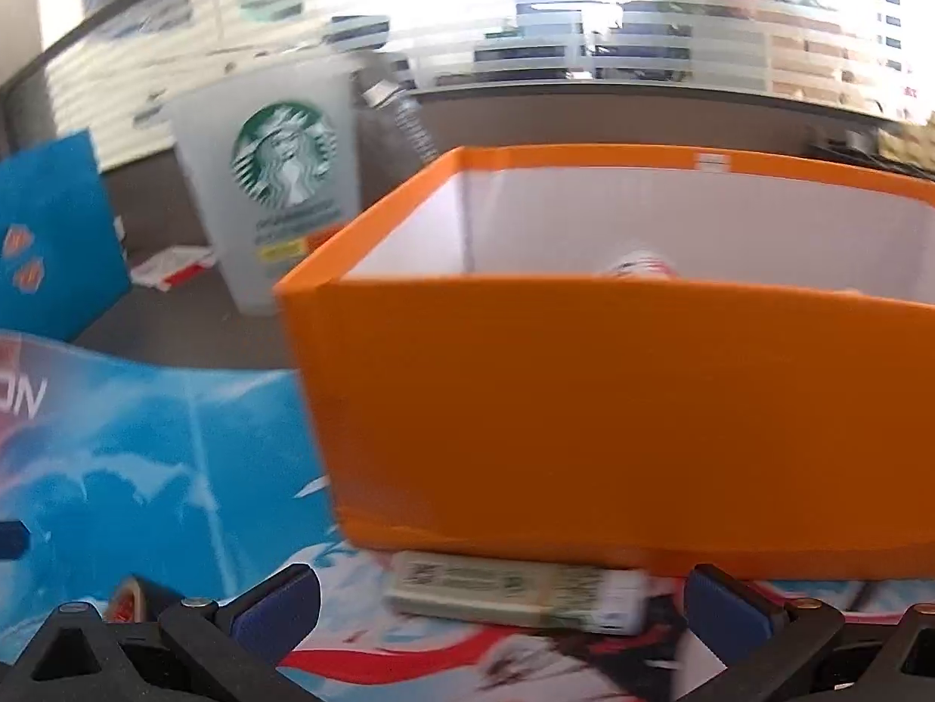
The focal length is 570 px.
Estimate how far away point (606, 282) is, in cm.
12.2
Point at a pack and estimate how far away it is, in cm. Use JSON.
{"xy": [520, 588], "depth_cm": 17.5}
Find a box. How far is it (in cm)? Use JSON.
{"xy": [671, 424], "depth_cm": 14.0}
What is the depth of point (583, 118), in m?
0.414
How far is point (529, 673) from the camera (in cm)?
16.0
